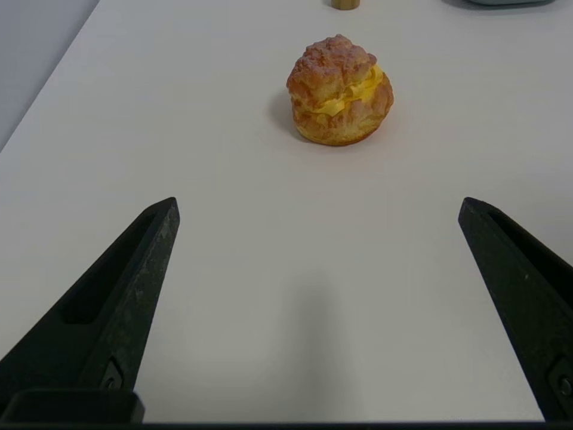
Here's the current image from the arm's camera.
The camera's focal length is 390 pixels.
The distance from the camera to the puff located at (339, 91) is 0.26 meters.
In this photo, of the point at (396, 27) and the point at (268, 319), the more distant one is the point at (396, 27).
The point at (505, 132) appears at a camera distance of 0.29 meters.
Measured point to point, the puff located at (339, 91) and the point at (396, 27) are 0.18 meters apart.
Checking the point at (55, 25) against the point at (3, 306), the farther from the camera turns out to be the point at (55, 25).
